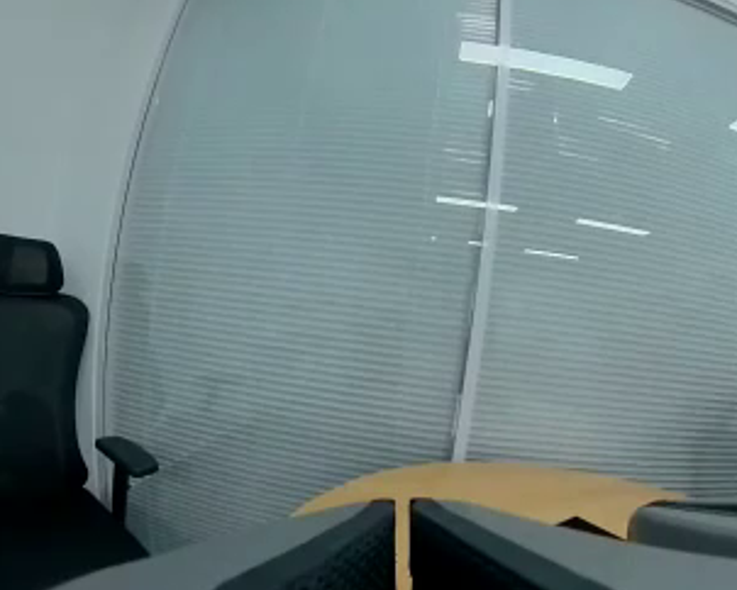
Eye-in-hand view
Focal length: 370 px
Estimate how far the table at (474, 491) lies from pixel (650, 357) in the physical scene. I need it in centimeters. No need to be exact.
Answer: 61 centimeters
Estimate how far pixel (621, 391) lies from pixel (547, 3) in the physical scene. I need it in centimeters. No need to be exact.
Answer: 118 centimeters
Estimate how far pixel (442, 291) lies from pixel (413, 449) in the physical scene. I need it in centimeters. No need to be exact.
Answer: 41 centimeters
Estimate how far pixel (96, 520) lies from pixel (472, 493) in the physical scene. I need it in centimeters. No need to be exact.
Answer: 91 centimeters
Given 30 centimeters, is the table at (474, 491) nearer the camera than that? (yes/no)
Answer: no
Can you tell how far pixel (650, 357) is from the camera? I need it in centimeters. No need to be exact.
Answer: 81 centimeters
